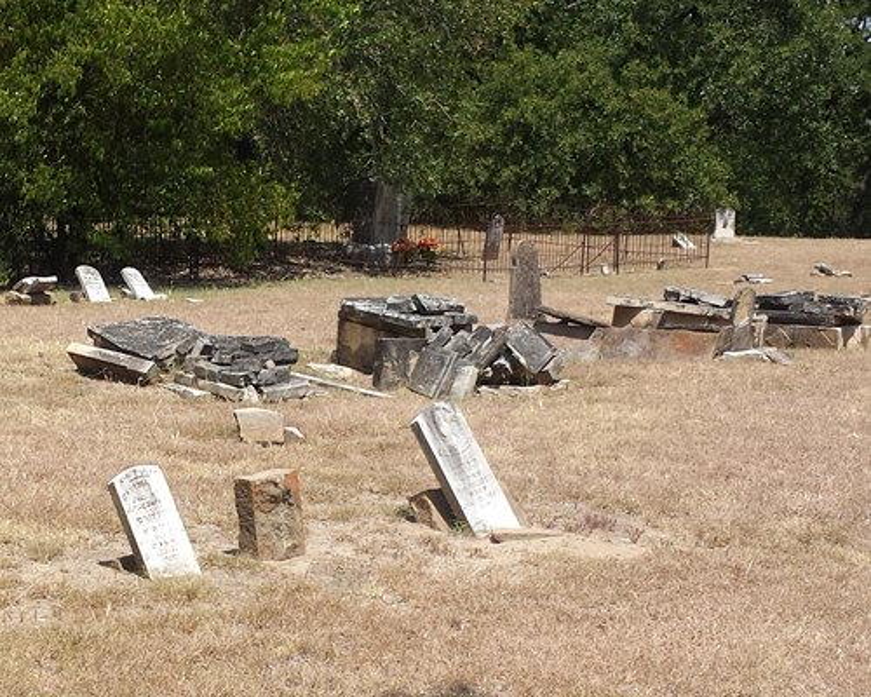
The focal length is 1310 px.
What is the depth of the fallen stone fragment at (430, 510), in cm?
803.9
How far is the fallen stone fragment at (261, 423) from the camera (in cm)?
1021.1
